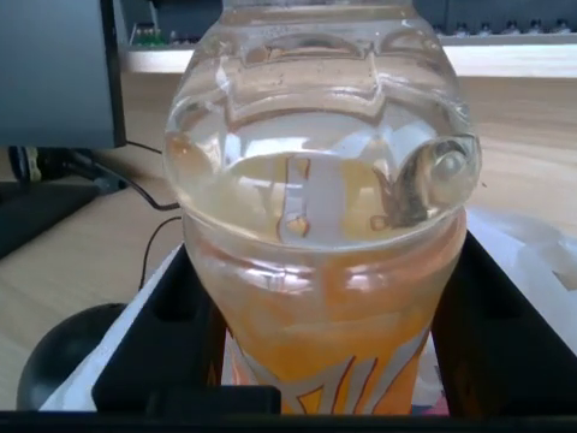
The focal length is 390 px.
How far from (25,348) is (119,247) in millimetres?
136

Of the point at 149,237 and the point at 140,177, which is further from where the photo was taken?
the point at 140,177

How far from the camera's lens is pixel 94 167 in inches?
21.20

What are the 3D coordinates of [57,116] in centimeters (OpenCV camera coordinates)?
(-20.7, -9.0, 35.5)

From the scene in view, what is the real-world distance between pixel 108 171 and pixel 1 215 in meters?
0.130

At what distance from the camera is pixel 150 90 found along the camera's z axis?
1.636 feet

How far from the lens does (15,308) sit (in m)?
0.327

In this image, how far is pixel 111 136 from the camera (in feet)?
1.126

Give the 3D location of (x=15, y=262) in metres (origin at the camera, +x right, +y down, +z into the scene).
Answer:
(-0.268, 0.046, 0.388)

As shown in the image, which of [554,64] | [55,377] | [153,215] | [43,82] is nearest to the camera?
[55,377]

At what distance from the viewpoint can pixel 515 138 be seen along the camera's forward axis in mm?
358

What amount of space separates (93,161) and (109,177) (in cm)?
4.8

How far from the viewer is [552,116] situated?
1.108 ft

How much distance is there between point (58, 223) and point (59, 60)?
198 millimetres

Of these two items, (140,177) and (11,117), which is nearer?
(11,117)

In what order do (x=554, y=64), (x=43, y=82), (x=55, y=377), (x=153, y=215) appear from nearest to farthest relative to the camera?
(x=55, y=377) → (x=554, y=64) → (x=43, y=82) → (x=153, y=215)

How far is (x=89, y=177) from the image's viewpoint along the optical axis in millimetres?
542

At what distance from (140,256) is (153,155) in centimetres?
20.2

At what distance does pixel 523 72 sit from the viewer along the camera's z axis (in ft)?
0.970

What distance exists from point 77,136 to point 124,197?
0.160 metres

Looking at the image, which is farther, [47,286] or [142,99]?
[142,99]

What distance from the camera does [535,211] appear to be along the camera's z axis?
1.234 ft

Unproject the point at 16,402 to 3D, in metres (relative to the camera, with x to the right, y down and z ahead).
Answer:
(-0.168, 0.115, 0.245)
